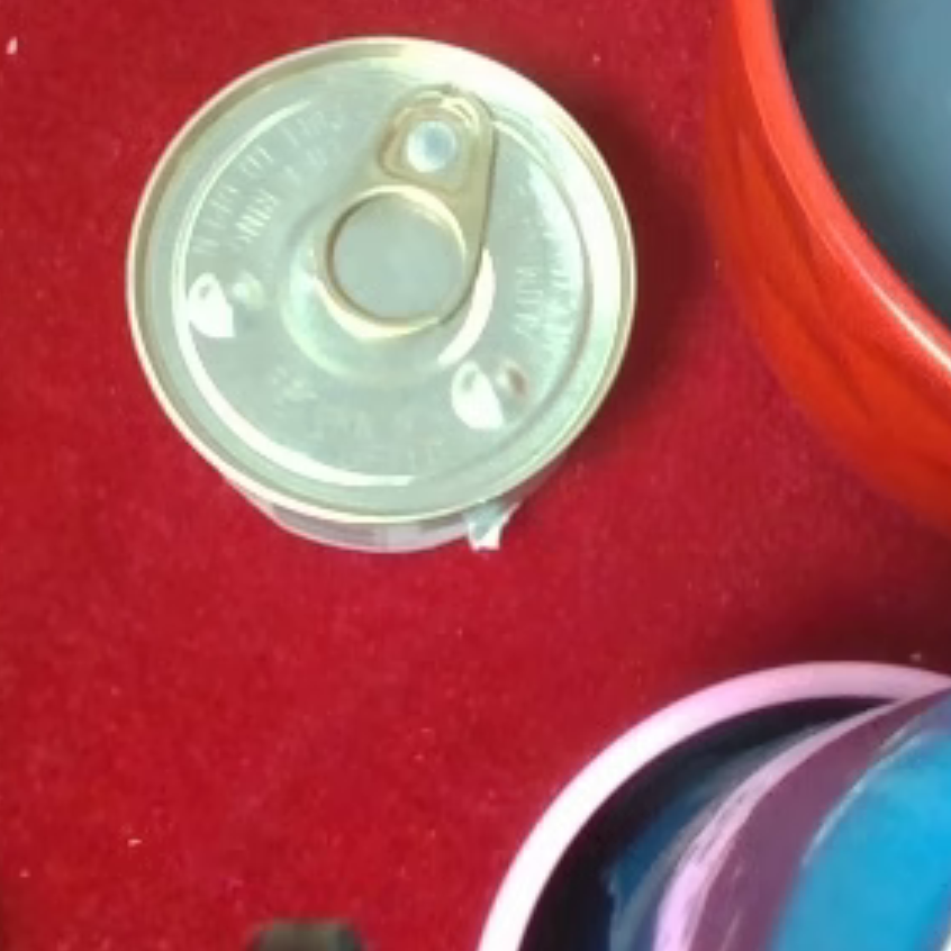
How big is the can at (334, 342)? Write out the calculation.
Physical size ≈ 6.7 cm
Edge pixels: (229, 480), (530, 86)
Size in pixels = √((530 - 229)² + (480 - 86)²) = 496 px
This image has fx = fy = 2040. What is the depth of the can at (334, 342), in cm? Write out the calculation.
Distance from the camera = focal length × physical size / size in pixels = 2040 × 6.7 / 496 = 27.6 cm
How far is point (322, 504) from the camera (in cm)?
26.4
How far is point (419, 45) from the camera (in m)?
0.277
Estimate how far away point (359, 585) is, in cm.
29.0
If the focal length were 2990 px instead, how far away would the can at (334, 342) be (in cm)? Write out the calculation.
Distance from the camera = focal length × physical size / size in pixels = 2990 × 6.7 / 496 = 40.4 cm
